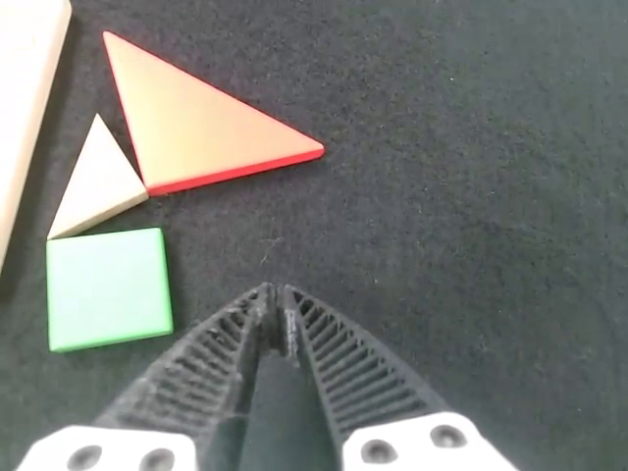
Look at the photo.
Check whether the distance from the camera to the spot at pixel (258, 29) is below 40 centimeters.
Yep.

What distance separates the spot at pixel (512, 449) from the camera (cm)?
16.1 centimeters.

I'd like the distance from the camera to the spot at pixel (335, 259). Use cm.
16.5 centimeters.

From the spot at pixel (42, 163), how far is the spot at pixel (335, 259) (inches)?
4.2 inches.

